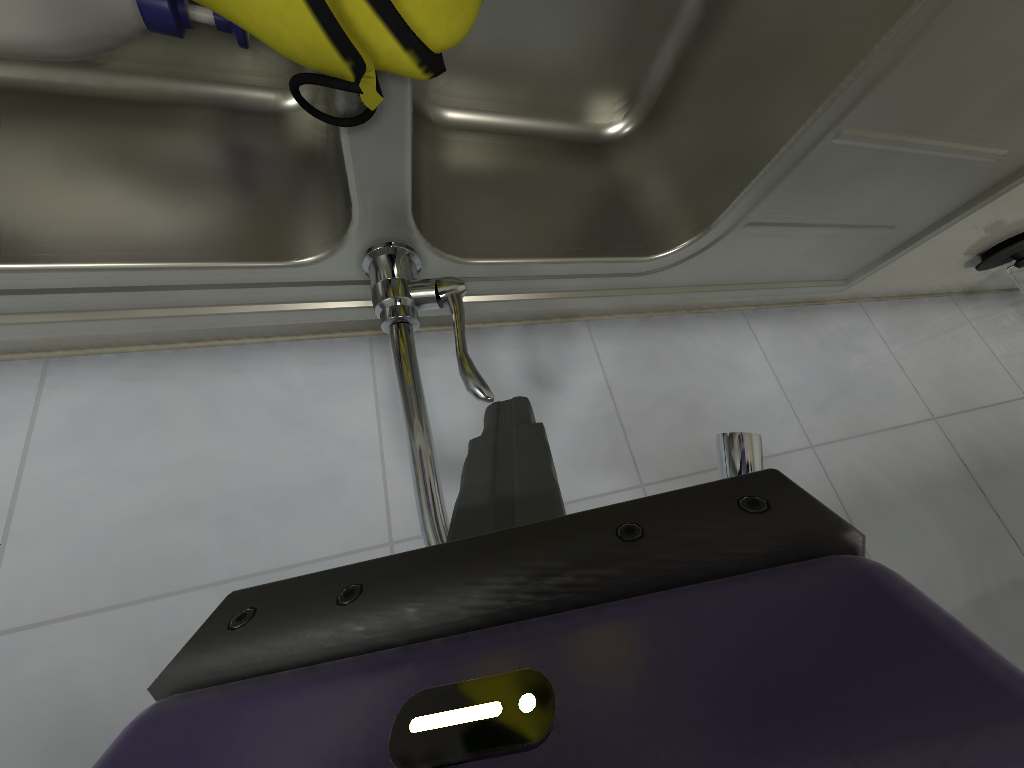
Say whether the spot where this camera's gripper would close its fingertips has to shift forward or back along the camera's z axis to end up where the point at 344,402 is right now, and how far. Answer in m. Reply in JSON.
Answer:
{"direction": "forward", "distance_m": 0.161}

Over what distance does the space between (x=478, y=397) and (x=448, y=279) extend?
0.307ft

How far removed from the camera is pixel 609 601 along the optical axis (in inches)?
2.17

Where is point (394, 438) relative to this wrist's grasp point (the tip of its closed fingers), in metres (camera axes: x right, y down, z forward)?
(-0.106, 0.031, 0.158)

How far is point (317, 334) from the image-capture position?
361 millimetres

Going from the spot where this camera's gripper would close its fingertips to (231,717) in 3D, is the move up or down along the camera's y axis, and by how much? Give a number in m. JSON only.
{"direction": "down", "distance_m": 0.026}

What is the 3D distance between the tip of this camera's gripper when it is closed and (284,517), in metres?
0.23

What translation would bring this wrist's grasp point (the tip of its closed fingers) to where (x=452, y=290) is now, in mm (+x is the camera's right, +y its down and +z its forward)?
(-44, -87, 94)

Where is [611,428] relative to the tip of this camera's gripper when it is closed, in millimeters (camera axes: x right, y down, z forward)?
(105, 29, 216)

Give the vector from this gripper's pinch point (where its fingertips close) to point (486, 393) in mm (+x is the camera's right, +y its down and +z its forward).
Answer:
(-17, -12, 68)

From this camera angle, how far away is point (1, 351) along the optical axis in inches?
11.49

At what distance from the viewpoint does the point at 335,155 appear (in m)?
0.29

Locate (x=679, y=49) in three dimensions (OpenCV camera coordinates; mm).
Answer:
(157, -313, 355)

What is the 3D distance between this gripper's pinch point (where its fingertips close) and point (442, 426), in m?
0.19

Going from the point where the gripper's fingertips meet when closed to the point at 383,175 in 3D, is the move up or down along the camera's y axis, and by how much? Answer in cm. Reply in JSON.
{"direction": "up", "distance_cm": 14.8}

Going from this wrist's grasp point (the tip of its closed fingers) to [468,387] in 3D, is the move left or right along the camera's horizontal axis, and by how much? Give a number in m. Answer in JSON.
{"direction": "left", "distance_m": 0.030}

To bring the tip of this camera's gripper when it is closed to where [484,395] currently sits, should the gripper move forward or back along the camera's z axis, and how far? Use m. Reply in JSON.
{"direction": "forward", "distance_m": 0.067}

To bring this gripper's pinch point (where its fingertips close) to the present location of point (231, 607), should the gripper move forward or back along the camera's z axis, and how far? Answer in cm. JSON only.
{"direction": "back", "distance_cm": 11.2}
